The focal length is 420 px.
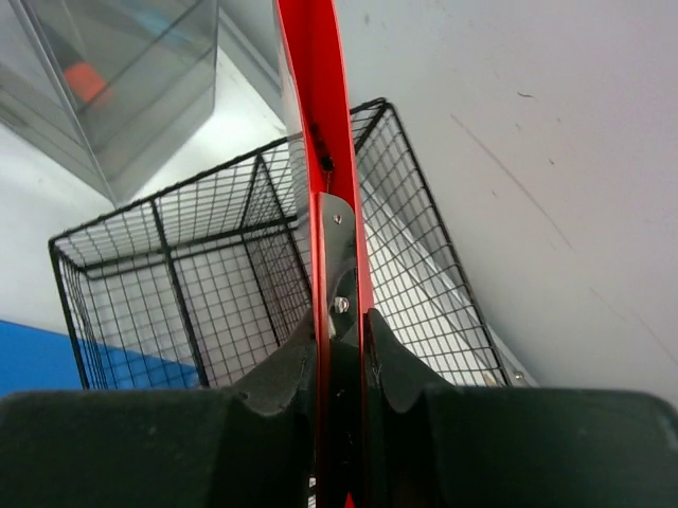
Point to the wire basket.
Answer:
[180, 286]

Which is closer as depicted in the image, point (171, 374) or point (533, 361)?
point (171, 374)

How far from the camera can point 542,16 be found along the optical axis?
0.993ft

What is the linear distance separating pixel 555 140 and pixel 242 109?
349mm

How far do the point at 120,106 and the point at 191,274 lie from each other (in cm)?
17.4

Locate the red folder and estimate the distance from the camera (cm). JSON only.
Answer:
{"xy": [331, 148], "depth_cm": 14.9}

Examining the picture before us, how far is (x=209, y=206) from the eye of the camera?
44.2 cm

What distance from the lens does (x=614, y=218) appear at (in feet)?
1.16

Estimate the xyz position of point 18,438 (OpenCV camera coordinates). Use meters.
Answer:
(-0.025, 0.014, 0.032)

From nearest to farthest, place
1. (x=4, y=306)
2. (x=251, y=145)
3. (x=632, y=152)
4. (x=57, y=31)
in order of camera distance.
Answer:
(x=57, y=31) < (x=632, y=152) < (x=4, y=306) < (x=251, y=145)

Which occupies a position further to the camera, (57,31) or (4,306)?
(4,306)

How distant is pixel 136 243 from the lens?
0.41 meters

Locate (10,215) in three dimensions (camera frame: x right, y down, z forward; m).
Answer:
(-0.316, -0.039, 0.390)

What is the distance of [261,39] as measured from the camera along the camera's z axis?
532 millimetres

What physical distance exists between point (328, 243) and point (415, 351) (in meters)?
0.38

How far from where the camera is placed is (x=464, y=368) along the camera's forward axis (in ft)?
1.61

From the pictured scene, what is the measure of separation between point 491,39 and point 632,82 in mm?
112

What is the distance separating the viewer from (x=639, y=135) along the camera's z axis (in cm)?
30.3

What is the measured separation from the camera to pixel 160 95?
357 millimetres
